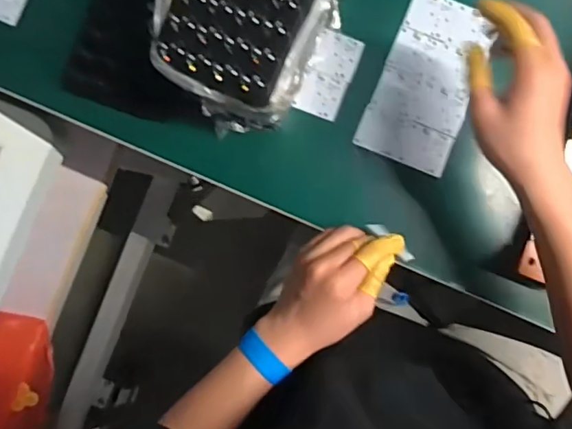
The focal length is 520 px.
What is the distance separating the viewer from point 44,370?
2.591ft

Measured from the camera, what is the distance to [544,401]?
578 millimetres

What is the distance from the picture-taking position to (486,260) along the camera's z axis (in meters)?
0.54

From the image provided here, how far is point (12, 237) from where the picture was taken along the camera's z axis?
2.353 feet

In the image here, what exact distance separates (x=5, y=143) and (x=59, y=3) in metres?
0.21

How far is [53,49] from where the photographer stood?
0.56 m

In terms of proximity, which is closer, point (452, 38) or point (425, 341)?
point (452, 38)

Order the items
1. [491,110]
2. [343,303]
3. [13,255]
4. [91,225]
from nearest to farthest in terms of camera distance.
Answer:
[491,110] → [343,303] → [13,255] → [91,225]

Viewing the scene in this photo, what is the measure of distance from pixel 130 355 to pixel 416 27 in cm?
98.4

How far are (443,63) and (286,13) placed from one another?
0.19 metres

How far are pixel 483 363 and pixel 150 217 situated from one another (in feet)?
2.57

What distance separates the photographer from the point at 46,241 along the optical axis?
76.0 centimetres

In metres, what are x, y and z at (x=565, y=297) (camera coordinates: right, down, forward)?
(0.218, 0.065, 0.389)

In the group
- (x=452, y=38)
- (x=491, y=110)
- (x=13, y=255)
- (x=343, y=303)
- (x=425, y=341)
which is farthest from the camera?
(x=13, y=255)

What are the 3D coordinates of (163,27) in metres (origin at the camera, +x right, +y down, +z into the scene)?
(-0.098, -0.152, 0.436)

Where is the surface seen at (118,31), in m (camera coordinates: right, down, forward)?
(-0.172, -0.190, 0.563)

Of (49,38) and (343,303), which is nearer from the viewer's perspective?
(343,303)

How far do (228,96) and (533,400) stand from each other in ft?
1.55

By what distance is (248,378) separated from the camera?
446mm

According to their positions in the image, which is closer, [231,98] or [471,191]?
[231,98]

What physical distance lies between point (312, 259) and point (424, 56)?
25.2cm

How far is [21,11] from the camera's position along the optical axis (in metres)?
0.57

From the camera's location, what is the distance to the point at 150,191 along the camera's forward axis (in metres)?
1.13
